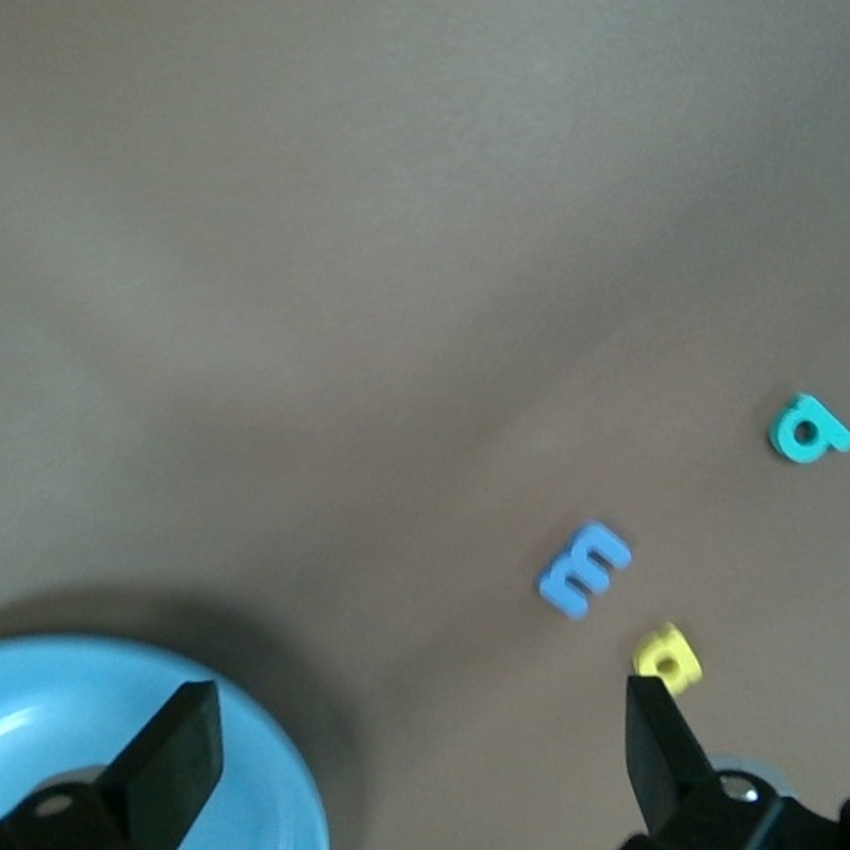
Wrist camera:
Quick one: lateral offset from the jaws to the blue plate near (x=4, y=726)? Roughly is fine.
17 centimetres left, more or less.
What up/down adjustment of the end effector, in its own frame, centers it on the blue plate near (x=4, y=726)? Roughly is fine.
It's 6 centimetres down in the gripper's frame.
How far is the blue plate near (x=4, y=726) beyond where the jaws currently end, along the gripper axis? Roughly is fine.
About 9 centimetres, forward only.
